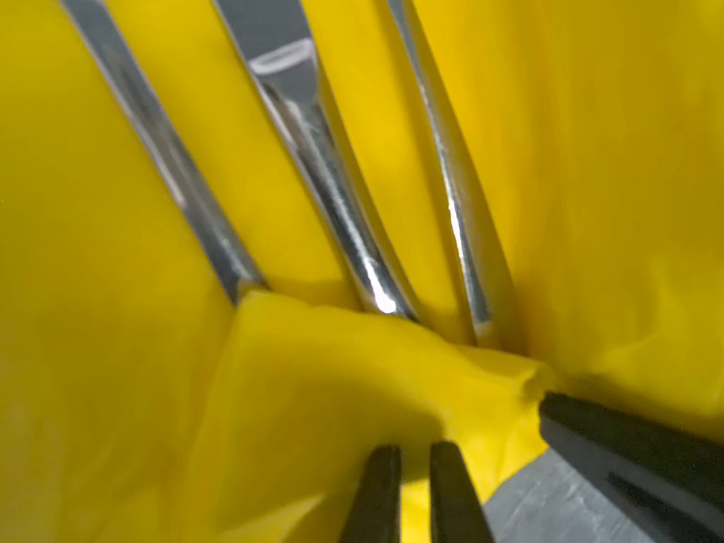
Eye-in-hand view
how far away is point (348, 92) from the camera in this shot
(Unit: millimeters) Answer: 80 millimeters
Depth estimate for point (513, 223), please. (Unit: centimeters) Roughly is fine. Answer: 10 centimeters
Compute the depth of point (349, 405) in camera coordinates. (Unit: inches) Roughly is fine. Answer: 3 inches
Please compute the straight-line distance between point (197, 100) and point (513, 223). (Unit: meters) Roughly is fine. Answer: 0.07 meters
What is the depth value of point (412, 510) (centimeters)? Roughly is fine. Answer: 10 centimeters
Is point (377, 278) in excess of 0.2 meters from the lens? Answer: no
